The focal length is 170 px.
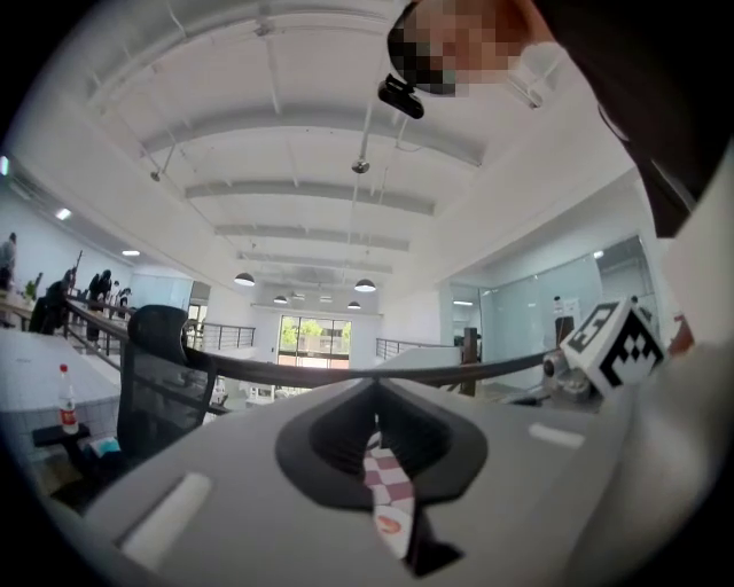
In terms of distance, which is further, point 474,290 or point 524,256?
point 474,290

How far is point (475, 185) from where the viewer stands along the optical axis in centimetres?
223.1

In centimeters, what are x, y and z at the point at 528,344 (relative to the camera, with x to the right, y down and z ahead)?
(322.5, 106.4, 277.6)

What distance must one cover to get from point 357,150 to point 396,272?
13.085ft

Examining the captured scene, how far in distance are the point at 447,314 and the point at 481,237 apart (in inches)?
69.23

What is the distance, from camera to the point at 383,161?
90.17 inches

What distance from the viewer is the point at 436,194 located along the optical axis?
2.894 meters

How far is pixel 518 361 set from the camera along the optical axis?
77.6cm

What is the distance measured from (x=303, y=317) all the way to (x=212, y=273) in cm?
313.7

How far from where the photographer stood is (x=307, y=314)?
5.751m

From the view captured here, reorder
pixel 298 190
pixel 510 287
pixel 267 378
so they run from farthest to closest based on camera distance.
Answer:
pixel 510 287, pixel 298 190, pixel 267 378

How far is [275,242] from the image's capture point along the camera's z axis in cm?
436.3

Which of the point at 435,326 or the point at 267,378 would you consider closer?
the point at 267,378

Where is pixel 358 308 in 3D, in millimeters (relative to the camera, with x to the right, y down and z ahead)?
(-476, 562, 6079)

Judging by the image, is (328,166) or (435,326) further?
(435,326)

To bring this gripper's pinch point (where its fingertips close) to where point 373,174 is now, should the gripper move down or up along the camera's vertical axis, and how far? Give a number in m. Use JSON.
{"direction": "up", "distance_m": 2.052}

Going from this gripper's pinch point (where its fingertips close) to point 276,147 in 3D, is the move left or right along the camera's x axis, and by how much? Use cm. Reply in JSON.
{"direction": "left", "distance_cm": 143.7}

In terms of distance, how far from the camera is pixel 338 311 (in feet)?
19.809

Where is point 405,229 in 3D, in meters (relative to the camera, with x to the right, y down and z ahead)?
(0.824, -1.560, 4.066)

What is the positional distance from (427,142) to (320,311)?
5478 millimetres

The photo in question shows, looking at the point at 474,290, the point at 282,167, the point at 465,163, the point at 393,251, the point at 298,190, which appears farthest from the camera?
the point at 393,251

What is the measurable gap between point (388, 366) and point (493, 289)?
350.0cm

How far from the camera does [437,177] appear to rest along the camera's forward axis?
8.149 feet

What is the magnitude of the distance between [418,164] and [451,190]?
2.844ft

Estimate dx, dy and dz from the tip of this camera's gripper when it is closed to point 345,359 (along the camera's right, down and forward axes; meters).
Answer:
(-0.911, 2.248, 5.623)

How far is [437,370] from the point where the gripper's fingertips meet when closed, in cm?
68.3

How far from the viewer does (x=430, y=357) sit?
7.138 feet
